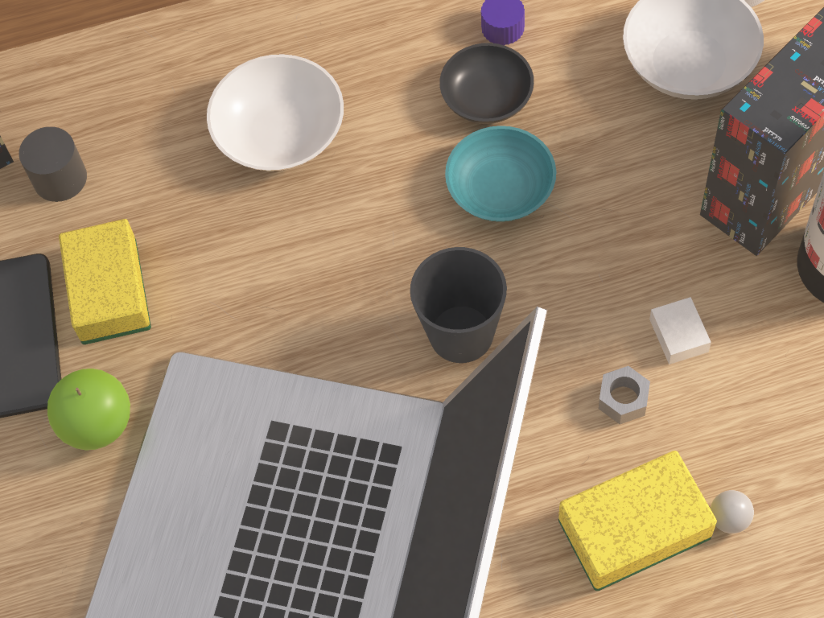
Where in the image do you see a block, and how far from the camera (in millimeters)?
(680, 331), 1349 millimeters

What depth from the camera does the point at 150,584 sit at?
4.210ft

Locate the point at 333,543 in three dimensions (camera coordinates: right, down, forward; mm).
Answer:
(-62, 186, 1289)

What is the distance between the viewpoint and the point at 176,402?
1.353m

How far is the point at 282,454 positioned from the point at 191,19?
1.514 feet

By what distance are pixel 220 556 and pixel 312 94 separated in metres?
0.442

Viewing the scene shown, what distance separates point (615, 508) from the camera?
1.260 meters

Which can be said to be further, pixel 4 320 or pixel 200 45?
pixel 200 45

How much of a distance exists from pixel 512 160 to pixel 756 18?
0.255 metres

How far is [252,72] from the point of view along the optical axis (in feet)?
4.869

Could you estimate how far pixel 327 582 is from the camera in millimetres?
1275

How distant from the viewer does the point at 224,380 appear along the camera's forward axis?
1.360 m

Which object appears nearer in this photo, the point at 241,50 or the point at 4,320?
the point at 4,320

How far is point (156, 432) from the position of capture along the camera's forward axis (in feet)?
4.402

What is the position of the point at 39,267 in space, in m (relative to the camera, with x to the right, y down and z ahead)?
(-0.325, -0.036, 1.423)

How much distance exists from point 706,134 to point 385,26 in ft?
1.037

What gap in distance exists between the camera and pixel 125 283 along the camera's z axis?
137.8 centimetres

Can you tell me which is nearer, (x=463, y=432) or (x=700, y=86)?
(x=463, y=432)

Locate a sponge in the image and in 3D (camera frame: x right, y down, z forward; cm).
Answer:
(104, 282), at (-26.1, -2.3, 138.0)
